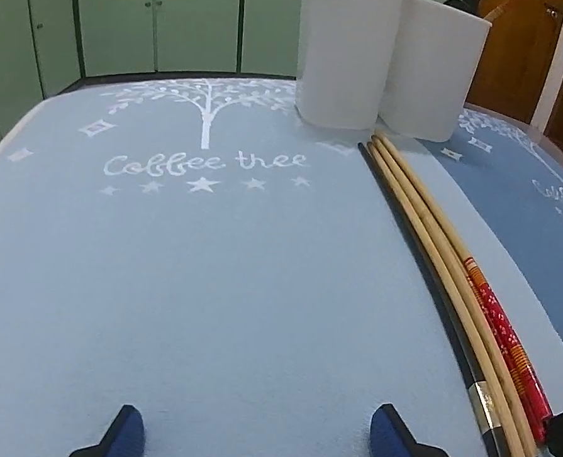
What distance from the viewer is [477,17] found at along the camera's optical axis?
24.4 cm

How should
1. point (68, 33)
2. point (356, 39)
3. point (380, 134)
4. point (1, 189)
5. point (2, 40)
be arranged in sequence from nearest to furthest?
point (1, 189) < point (356, 39) < point (380, 134) < point (2, 40) < point (68, 33)

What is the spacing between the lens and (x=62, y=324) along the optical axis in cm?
13.4

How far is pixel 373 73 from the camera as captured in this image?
279 mm

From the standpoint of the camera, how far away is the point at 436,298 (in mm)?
168

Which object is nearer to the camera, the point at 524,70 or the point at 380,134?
the point at 380,134

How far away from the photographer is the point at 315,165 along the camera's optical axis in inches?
9.89

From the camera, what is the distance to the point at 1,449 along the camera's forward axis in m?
0.09

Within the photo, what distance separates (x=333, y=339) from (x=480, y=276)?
0.09 m

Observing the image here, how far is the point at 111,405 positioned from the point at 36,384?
3.2 centimetres

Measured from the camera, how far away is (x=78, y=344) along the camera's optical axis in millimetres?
128

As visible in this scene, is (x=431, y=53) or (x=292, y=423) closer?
(x=292, y=423)

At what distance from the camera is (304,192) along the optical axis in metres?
0.22

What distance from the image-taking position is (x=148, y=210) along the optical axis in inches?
7.73

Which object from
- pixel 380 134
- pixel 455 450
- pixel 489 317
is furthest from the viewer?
pixel 380 134

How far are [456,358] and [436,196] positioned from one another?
12.9 cm

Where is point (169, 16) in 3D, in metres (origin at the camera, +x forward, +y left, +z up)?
(1.793, 0.561, 1.176)

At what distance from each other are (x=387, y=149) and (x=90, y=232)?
0.669ft

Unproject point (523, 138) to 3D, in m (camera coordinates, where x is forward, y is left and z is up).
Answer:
(0.400, -0.295, 0.125)

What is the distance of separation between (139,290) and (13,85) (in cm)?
176.0

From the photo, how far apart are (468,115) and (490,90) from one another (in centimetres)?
255.8

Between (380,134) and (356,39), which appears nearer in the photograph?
(356,39)

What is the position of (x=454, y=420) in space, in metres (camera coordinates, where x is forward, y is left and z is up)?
(0.120, -0.066, -0.067)
